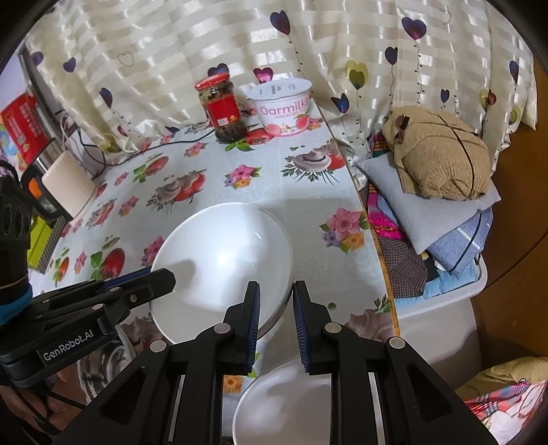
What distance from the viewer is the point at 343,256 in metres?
0.197

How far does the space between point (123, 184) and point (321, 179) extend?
0.453m

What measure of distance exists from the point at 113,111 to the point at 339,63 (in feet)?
1.830

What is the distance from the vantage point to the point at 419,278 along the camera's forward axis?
407mm

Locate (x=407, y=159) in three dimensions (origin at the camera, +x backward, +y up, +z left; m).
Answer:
(-0.359, 0.155, -0.282)

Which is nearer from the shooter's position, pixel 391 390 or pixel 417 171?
pixel 391 390

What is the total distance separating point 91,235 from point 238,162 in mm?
356

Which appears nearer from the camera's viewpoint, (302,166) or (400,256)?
(302,166)

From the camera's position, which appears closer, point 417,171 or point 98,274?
point 98,274

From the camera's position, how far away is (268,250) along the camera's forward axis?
15.4cm

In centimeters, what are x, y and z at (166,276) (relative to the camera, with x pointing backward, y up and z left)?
(-13.5, -3.1, 7.6)

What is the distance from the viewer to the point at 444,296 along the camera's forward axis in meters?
0.402

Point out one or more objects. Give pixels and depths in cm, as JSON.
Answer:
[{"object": "white bin", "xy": [442, 308], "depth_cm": 41.0}]

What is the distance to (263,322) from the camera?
0.114 m

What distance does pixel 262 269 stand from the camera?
15.8 centimetres

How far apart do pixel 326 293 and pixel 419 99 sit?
584 mm

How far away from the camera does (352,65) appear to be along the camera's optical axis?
0.339 meters

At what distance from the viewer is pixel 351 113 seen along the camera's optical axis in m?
0.393
